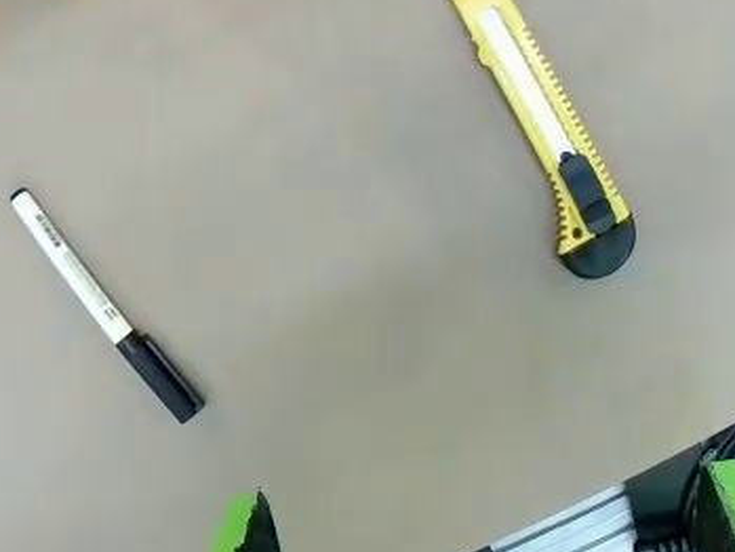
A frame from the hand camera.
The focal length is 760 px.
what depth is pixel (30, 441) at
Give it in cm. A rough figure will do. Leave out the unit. 38
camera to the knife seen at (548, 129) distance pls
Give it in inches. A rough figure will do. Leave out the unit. 13
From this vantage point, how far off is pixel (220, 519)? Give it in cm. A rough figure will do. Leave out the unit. 38
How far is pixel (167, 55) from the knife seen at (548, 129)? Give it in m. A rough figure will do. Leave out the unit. 0.17
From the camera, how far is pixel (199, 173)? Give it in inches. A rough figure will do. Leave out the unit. 13
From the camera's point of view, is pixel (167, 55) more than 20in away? nope
